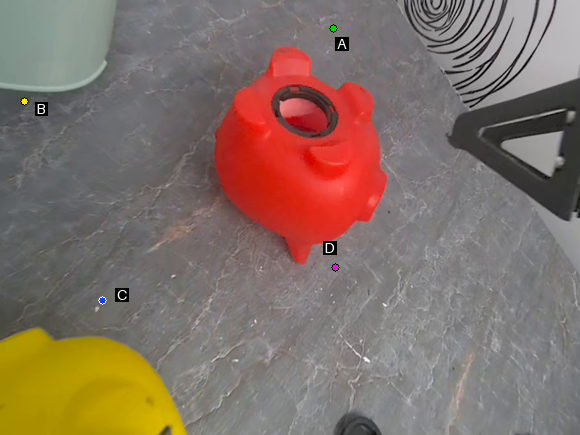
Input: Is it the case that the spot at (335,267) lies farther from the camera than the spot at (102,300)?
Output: Yes.
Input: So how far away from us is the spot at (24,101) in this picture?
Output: 30.6 cm.
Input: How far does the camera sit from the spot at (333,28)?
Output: 48.3 cm.
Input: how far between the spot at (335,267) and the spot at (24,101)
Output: 24.1 cm.
